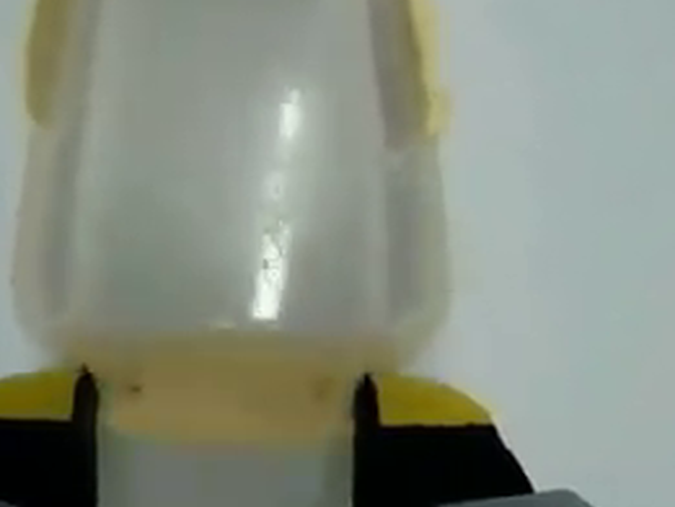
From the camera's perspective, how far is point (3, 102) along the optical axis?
13.8cm

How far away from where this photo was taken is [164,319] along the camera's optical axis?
0.435 feet

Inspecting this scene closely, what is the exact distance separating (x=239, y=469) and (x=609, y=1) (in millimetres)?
206

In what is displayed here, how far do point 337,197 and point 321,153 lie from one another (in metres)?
0.013

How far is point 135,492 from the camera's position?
0.128 m

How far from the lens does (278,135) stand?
145 mm

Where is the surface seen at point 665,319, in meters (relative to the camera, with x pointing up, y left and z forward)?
(-0.028, -0.112, 0.162)

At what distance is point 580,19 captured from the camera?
0.583ft

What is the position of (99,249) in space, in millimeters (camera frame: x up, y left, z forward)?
(0, 61, 132)

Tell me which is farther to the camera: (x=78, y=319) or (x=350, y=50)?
(x=350, y=50)

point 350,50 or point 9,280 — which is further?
point 350,50

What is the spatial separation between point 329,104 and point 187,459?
0.338 feet

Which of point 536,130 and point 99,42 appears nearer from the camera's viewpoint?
point 99,42

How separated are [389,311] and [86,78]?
107 mm

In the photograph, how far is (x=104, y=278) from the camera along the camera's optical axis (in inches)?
5.18

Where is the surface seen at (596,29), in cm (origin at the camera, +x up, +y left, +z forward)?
(7.6, -10.2, 17.8)

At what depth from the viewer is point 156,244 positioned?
0.135 meters

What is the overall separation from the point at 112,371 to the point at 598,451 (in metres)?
0.143

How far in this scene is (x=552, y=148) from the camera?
16.5 centimetres

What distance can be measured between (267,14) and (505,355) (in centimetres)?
12.2

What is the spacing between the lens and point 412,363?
5.67 inches
